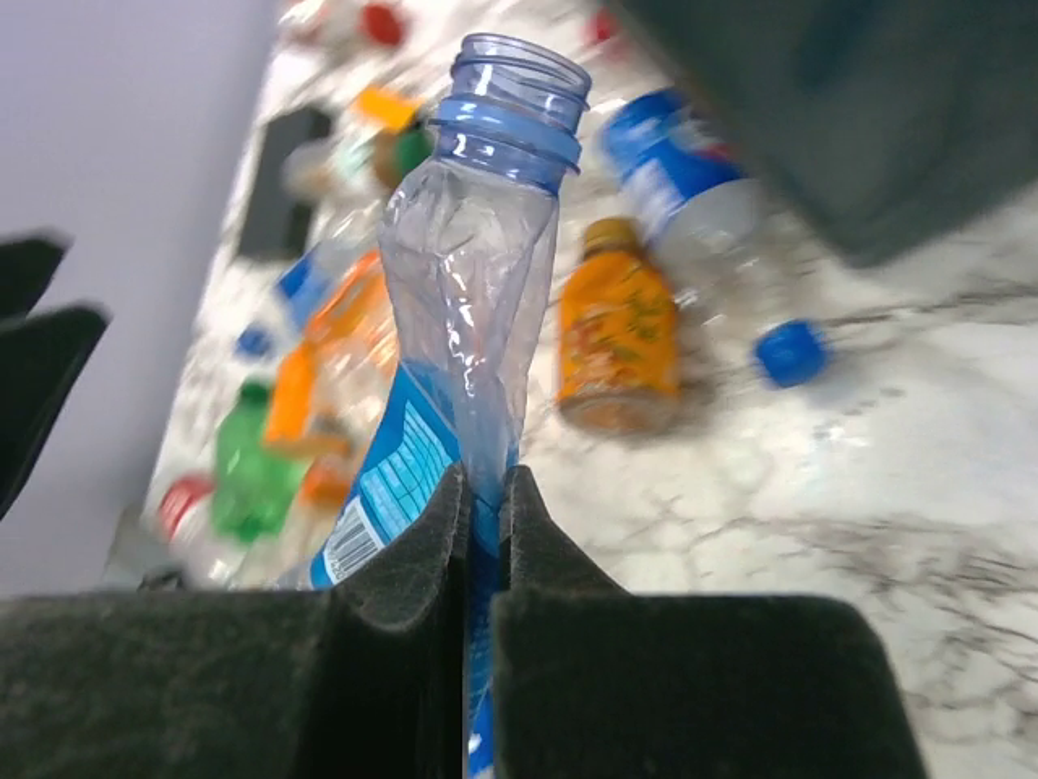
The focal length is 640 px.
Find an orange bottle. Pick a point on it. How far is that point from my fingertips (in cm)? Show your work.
Where the fingertips would meet: at (499, 477), depth ~ 14.9 cm
Orange bottle: at (618, 315), depth ~ 32.2 cm
Forward = object depth - fingertip depth = 32.2 - 14.9 = 17.3 cm
Right of the fingertips ~ 5.4 cm
Down from the fingertips ~ -5.9 cm
Total distance = sqrt(forward**2 + right**2 + down**2) = sqrt(17.3**2 + 5.4**2 + (-5.9)**2) = 19.1 cm
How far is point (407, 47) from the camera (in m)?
0.589
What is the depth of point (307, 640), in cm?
3.6
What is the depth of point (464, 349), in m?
0.136
